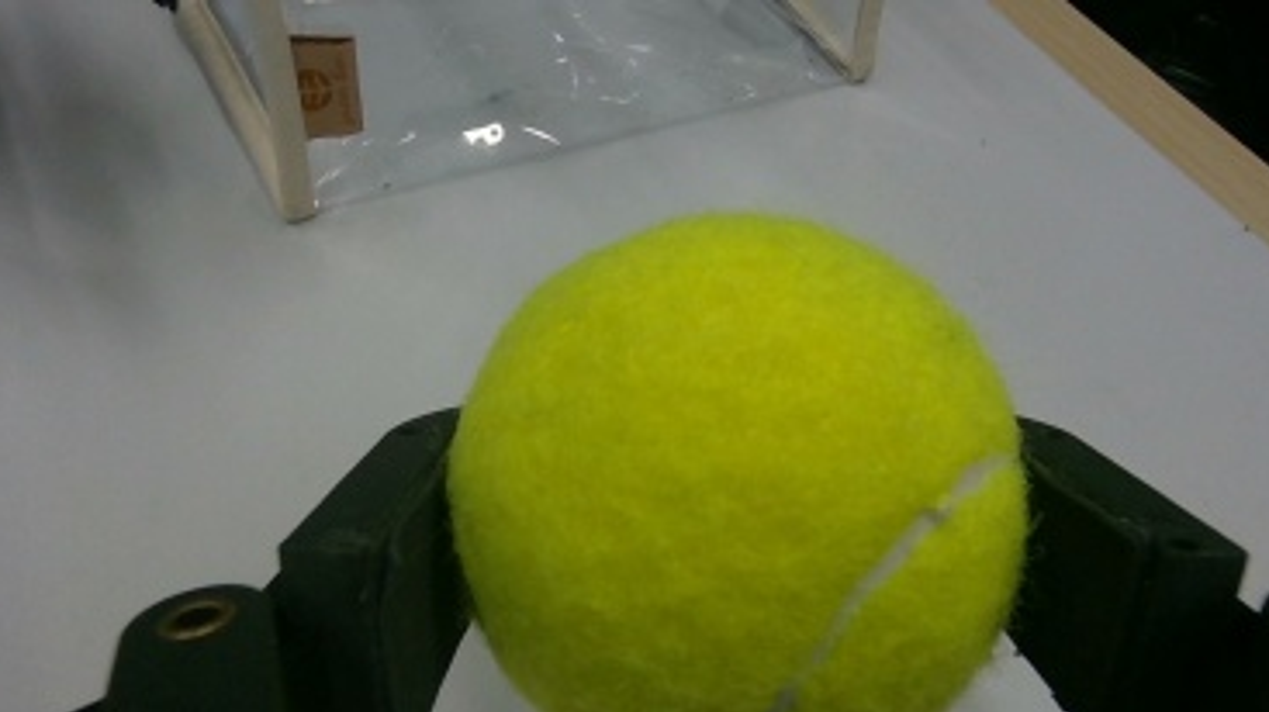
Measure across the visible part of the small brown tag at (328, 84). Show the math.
Real size ≈ 1.7 cm
Opposite edges: (297, 88), (359, 81)
Apparent size = √((359 − 297)² + (88 − 81)²) = 62 px
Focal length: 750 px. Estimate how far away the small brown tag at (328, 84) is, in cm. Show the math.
Depth = focal length × real size ÷ apparent size = 750 × 1.7 ÷ 62 = 20.6 cm
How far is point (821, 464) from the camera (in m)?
0.066
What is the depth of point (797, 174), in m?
0.293
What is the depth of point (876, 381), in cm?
6.9
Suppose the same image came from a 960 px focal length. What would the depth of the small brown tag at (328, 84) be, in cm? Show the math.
Depth = focal length × real size ÷ apparent size = 960 × 1.7 ÷ 62 = 26.3 cm
